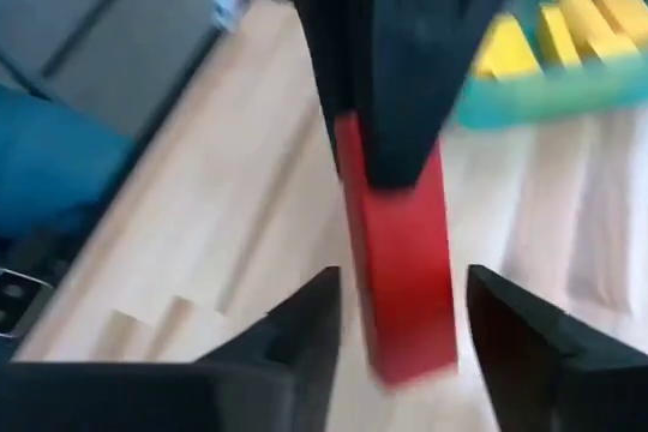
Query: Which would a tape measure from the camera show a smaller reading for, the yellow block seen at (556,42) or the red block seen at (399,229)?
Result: the red block
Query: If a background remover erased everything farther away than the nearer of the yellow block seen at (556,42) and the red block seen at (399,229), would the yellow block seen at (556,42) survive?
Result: no
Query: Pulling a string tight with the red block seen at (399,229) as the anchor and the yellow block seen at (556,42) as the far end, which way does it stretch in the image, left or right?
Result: right
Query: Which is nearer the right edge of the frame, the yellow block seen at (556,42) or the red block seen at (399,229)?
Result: the yellow block
